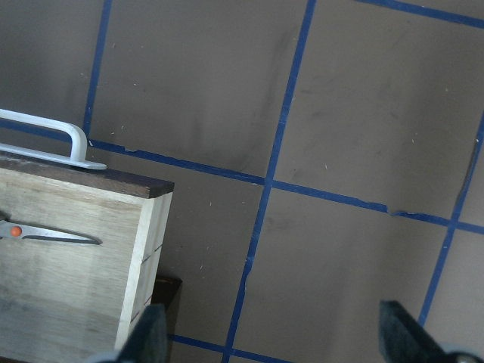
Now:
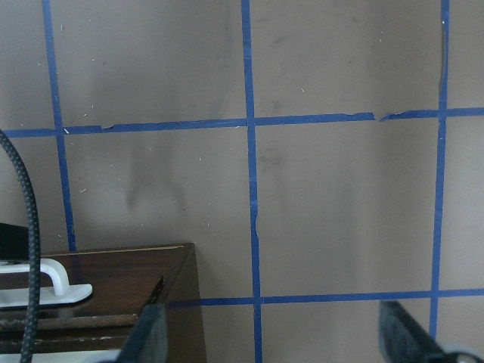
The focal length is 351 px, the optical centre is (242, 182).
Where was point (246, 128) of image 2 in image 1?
[262, 187]
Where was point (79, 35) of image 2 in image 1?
[128, 57]
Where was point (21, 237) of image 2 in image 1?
moved
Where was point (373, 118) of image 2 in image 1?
[386, 211]
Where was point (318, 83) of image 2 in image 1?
[342, 164]
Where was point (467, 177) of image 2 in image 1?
[460, 290]
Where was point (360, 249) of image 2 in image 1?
[339, 329]
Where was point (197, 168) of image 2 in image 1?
[205, 211]
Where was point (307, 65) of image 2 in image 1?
[336, 145]
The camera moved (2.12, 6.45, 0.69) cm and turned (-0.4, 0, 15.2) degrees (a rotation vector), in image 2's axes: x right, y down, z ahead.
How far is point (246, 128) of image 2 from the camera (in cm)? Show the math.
Same point in image 1: (262, 187)
Lens distortion: small
Corrected for the turn = (262, 187) rotated by (0.4, 0, -15.2) degrees = (262, 179)
Shift in y = 179 - 128 = 51 px
Pixels from centre = 179 - 182 = -3 px
Depth = (focal length * move down - pixels from centre * move ahead) / shift = (351 * 6.45 - (-3) * 0.69) / 51 = (2263.95 - (-2.07)) / 51 = 2266.02 / 51 = 44.4 cm
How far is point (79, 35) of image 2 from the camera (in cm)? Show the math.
Same point in image 1: (128, 57)
Lens distortion: small
Corrected for the turn = (128, 57) rotated by (0.4, 0, -15.2) degrees = (99, 89)
Shift in y = 89 - 35 = 54 px
Pixels from centre = 89 - 182 = -93 px
Depth = (focal length * move down - pixels from centre * move ahead) / shift = (351 * 6.45 - (-93) * 0.69) / 54 = (2263.95 - (-64.17)) / 54 = 2328.12 / 54 = 43.1 cm
